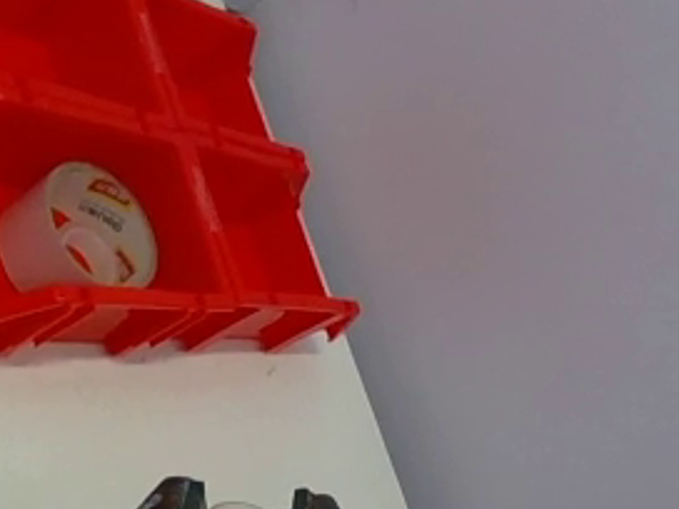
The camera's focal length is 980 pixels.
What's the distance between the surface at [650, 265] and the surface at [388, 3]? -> They're about 32.3 centimetres apart.
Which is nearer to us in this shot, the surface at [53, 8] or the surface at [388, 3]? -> The surface at [53, 8], it seems.
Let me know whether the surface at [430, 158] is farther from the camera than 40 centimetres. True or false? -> True
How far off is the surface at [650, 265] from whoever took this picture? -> It's roughly 74.7 centimetres from the lens.
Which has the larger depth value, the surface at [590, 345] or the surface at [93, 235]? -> The surface at [590, 345] is the more distant one.
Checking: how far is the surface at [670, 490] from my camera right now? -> Close to 72.2 centimetres.
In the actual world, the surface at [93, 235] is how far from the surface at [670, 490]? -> They're about 45.5 centimetres apart.
